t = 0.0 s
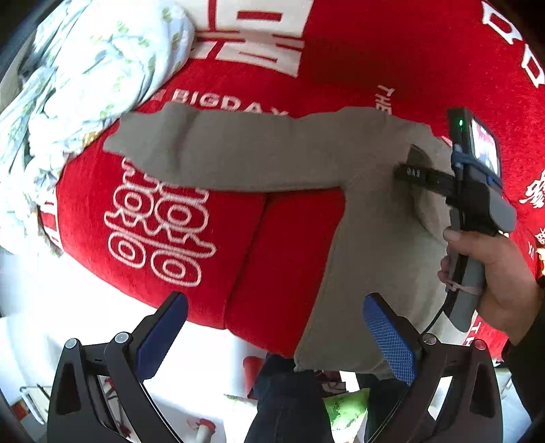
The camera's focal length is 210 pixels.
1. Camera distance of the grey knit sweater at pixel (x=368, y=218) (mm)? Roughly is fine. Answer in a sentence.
It's 268 mm away.
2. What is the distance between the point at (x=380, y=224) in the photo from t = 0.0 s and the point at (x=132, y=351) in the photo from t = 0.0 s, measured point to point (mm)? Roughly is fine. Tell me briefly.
roughly 299 mm
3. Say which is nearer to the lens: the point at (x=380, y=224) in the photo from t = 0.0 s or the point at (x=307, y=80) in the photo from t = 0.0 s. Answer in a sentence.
The point at (x=380, y=224) in the photo from t = 0.0 s is in front.
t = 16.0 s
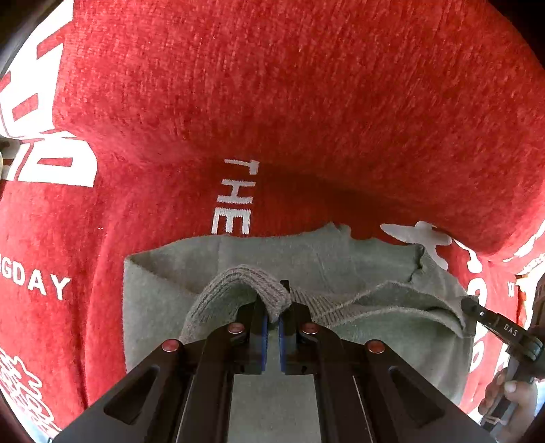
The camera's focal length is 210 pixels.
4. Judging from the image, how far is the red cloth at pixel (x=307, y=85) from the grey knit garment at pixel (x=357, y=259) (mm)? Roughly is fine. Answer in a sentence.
It comes to 153 mm.
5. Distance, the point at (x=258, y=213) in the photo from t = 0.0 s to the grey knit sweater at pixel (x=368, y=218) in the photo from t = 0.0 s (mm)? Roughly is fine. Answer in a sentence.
My estimate is 151 mm.
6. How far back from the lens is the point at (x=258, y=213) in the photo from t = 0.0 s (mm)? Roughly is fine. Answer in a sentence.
The camera is 286 mm from the point at (x=258, y=213) in the photo from t = 0.0 s.
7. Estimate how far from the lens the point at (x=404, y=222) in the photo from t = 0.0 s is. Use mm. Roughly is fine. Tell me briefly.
Roughly 271 mm from the viewpoint.
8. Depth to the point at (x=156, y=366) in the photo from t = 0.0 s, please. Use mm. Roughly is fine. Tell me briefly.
Around 71 mm.
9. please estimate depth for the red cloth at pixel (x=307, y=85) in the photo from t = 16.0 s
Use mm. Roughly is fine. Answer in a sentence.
It's roughly 82 mm from the lens.
